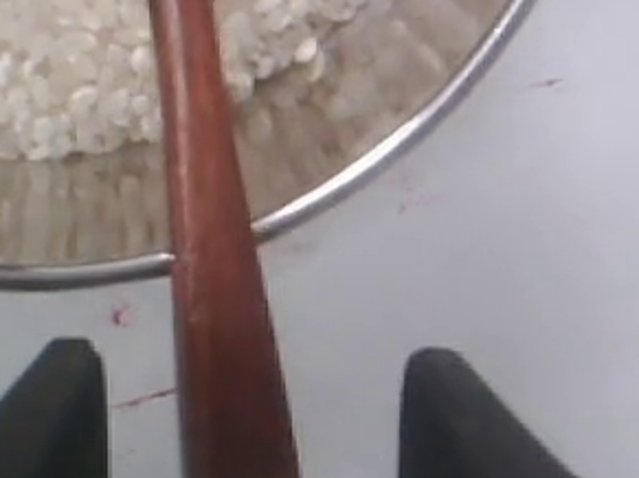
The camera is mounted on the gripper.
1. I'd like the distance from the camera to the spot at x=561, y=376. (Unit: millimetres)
~254 millimetres
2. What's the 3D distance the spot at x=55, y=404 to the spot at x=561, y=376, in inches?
~6.8 inches
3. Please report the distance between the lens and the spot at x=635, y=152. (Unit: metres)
~0.245 metres
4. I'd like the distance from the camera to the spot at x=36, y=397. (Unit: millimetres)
~105 millimetres
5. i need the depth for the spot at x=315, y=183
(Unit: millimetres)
~158 millimetres
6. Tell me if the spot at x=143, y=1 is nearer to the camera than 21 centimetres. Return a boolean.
true
